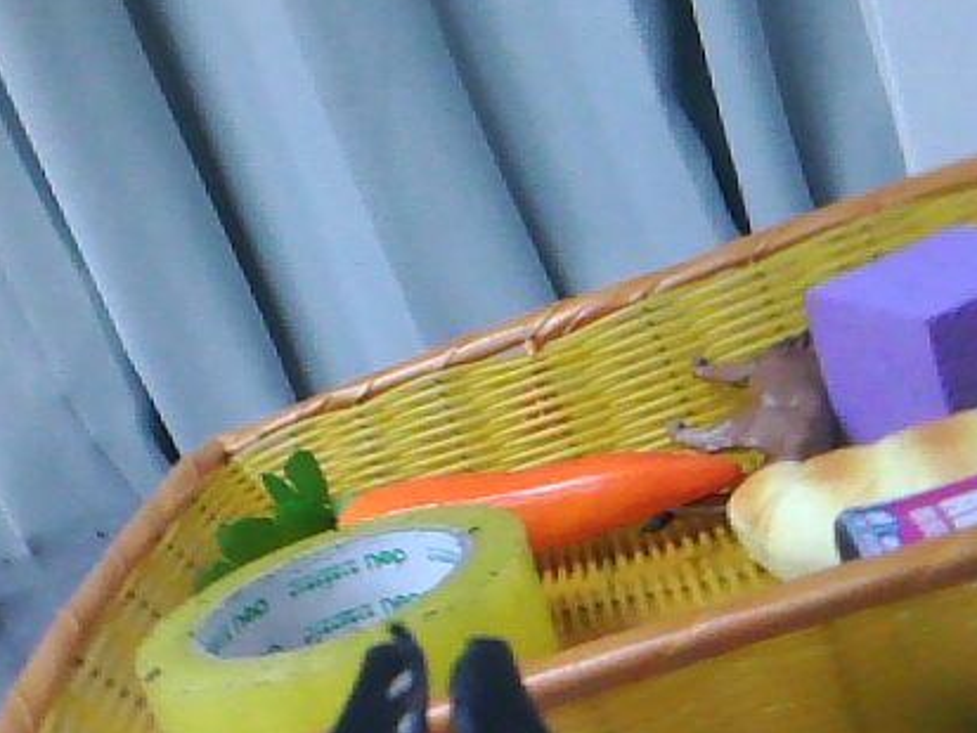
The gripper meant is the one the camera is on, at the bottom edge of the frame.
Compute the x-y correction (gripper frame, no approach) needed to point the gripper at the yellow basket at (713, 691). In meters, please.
right: 0.056 meters, down: 0.056 meters
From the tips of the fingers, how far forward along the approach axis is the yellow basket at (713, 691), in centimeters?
8.7 centimeters
